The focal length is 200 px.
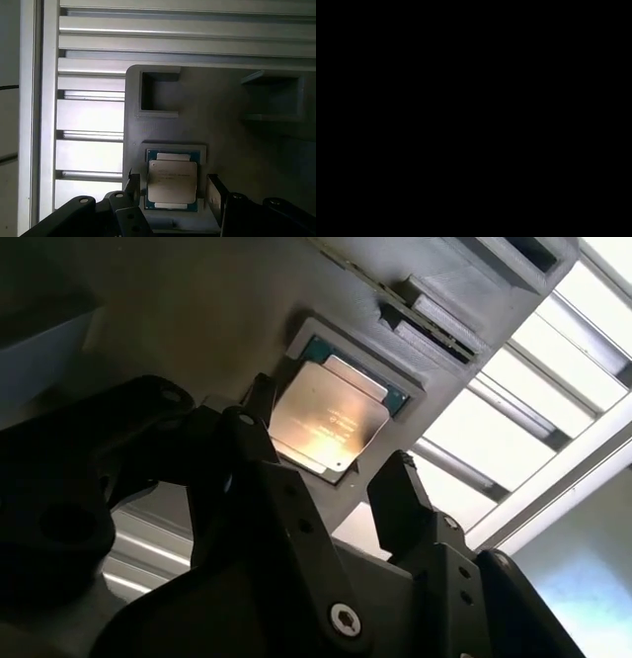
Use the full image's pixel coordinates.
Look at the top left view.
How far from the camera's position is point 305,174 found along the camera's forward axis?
0.473 feet

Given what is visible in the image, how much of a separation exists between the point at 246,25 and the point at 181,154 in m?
0.137

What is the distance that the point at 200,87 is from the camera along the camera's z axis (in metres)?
0.181

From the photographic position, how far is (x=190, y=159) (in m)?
0.171

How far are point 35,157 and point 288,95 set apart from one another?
236mm

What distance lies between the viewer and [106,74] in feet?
0.622

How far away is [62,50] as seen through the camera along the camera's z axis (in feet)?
0.620

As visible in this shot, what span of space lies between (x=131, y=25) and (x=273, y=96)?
0.147 metres

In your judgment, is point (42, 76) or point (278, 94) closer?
point (278, 94)

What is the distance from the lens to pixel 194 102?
0.593 feet

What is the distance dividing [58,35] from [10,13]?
0.058 m

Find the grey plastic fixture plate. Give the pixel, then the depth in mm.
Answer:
(222, 138), 182 mm

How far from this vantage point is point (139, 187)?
0.457 feet

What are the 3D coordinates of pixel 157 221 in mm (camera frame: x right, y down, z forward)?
(-1, 95, 185)

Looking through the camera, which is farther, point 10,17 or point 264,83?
point 10,17

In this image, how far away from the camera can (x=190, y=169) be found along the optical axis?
169 millimetres

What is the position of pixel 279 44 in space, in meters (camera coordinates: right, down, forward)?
(0.116, -0.074, 0.185)

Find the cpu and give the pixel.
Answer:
(171,173)
